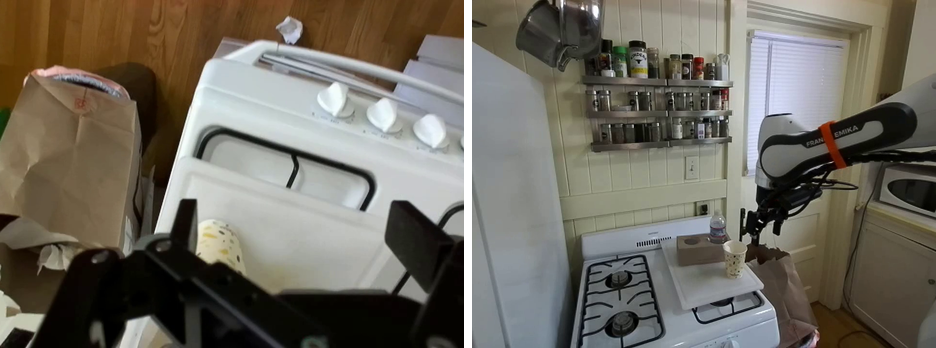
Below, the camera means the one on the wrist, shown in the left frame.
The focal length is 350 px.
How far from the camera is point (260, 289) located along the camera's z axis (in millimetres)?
88

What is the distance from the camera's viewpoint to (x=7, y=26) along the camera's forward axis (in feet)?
4.231

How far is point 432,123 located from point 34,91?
71.0cm

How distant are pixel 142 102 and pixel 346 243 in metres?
0.877

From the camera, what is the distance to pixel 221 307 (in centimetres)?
8.3

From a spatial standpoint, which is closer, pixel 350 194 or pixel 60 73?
pixel 350 194

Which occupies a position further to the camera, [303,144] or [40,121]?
[40,121]

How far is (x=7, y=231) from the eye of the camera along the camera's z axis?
0.623 m

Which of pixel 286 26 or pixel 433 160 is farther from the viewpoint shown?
pixel 286 26

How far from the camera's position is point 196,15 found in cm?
131.4

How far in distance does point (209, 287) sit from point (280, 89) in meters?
0.431

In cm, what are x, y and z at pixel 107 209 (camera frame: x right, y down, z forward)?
(-21.4, 6.1, 60.1)

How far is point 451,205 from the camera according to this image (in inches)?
18.36

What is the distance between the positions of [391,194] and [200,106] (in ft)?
0.884

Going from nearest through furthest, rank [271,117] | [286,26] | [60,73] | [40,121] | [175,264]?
1. [175,264]
2. [271,117]
3. [40,121]
4. [60,73]
5. [286,26]

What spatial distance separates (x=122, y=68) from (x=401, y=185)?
1.039 metres

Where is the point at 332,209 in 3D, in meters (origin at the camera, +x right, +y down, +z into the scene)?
(0.122, 0.044, 0.434)

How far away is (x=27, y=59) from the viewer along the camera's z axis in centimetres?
133.9

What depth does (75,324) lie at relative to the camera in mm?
81

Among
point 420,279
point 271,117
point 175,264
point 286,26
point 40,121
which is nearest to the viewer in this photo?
point 175,264

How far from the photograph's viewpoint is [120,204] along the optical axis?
2.032ft

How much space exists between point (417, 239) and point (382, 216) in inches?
14.14

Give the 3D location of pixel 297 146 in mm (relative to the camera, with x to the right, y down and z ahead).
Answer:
(81, -34, 440)
